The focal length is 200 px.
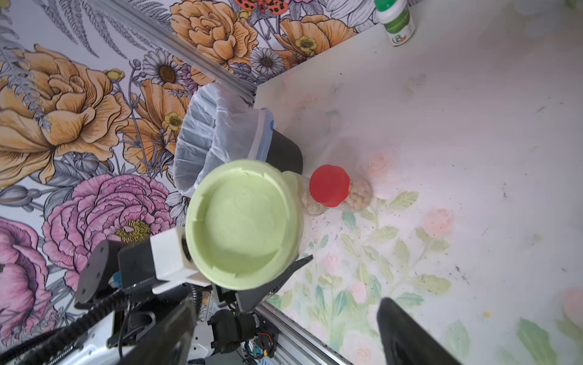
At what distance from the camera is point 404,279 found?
14.25 inches

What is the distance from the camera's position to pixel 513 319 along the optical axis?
26.9cm

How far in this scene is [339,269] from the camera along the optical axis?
449 millimetres

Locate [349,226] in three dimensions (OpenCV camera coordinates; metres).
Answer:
(0.139, 0.073, 0.450)

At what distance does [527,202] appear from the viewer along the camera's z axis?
0.911 feet

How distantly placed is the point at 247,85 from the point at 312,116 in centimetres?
40.6

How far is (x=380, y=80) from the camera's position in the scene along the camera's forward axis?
0.457 meters

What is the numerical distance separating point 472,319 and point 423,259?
3.54 inches

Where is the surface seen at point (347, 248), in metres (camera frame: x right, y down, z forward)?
(0.133, 0.117, 0.444)

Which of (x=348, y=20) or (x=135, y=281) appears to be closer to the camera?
(x=135, y=281)

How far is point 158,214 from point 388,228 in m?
0.686

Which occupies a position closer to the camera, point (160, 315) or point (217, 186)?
point (217, 186)

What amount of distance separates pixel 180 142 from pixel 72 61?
343mm

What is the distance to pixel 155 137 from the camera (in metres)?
0.664

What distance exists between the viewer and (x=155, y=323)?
0.236 m

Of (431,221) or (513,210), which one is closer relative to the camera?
(513,210)

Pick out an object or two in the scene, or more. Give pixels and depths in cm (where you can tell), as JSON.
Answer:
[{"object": "green cap", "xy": [384, 5]}, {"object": "red-lidded jar", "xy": [329, 186], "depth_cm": 35.5}]

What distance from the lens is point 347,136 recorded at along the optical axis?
49.3 cm
